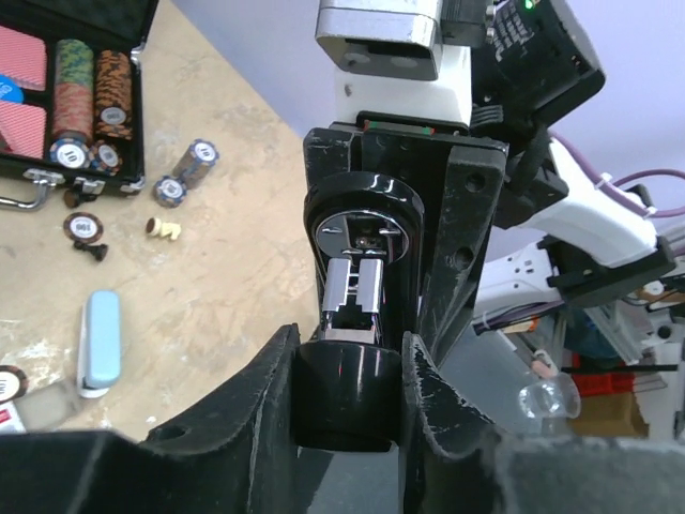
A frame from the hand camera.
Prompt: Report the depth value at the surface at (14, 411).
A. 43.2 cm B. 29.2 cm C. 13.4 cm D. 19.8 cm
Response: A

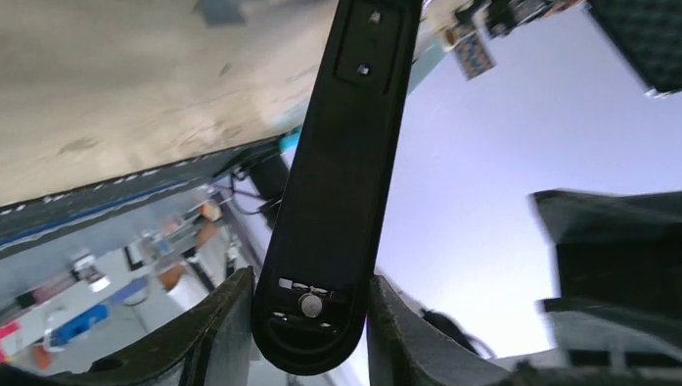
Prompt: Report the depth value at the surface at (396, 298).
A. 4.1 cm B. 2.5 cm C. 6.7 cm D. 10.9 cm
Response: D

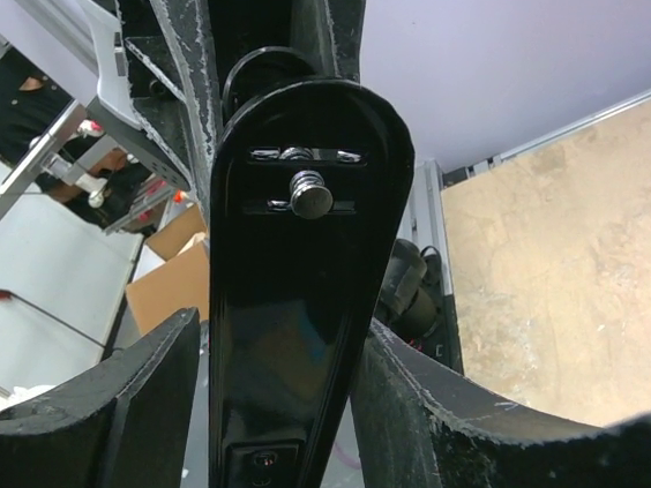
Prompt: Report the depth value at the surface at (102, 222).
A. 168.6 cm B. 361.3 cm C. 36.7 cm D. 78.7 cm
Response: A

